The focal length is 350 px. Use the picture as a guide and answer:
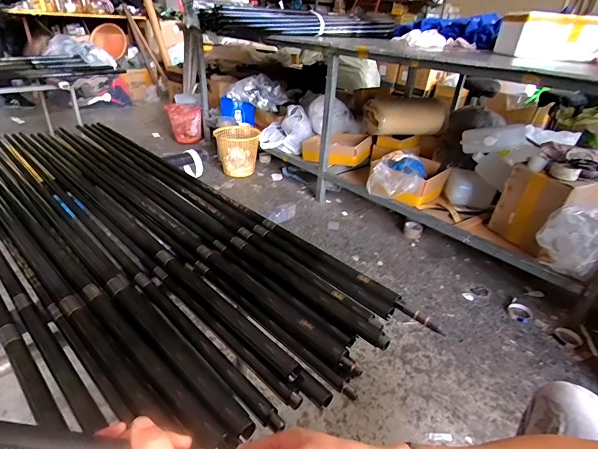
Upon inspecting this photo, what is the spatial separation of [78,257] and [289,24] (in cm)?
165.5

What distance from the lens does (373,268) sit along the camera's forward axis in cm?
144.4

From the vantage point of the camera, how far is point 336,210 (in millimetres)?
1797

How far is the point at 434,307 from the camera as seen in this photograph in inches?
50.72

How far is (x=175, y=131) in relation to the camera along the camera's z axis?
8.285 feet

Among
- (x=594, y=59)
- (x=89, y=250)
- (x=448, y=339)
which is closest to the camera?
(x=89, y=250)

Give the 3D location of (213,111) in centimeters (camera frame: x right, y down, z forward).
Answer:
(-60.5, -80.6, 251.5)

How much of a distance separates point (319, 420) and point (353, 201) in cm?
122.6

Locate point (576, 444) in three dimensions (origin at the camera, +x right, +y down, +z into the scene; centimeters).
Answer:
(23.4, 18.5, 30.3)

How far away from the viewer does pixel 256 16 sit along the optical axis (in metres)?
1.71

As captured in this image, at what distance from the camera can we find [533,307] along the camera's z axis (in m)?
1.33

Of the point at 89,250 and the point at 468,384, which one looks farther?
the point at 468,384

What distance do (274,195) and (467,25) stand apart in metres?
1.32

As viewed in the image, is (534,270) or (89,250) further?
(534,270)

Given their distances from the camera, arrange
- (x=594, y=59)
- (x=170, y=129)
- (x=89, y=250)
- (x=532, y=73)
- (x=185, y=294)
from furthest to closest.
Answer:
(x=170, y=129)
(x=594, y=59)
(x=532, y=73)
(x=89, y=250)
(x=185, y=294)

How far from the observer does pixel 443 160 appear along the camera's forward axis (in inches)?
74.56

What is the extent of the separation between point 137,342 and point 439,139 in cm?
183.7

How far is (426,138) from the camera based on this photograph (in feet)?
6.33

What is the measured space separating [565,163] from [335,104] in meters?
1.22

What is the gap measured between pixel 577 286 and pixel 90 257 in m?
1.36

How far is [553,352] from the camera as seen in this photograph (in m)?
1.16

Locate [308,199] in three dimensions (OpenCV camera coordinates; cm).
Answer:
(5.2, -13.9, 197.6)

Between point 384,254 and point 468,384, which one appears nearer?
point 468,384
